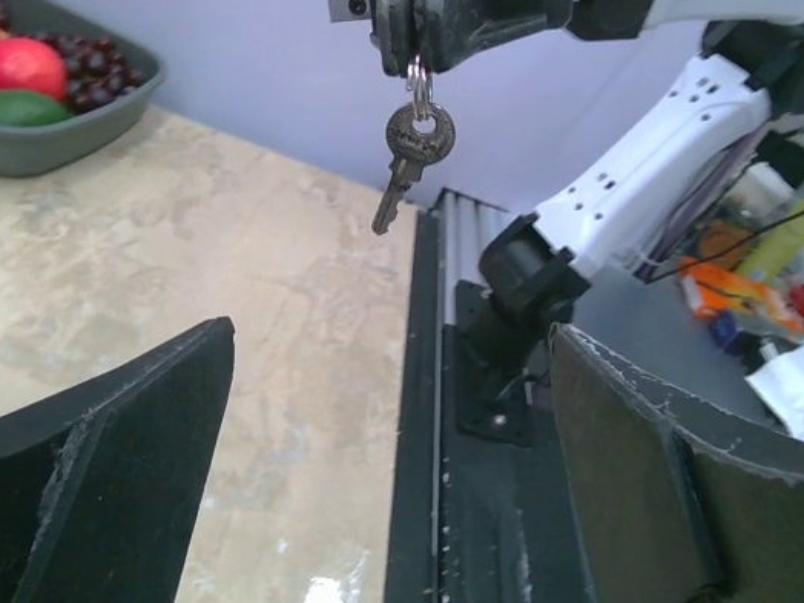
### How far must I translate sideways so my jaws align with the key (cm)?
0.7 centimeters right

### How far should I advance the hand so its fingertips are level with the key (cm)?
2.0 centimeters

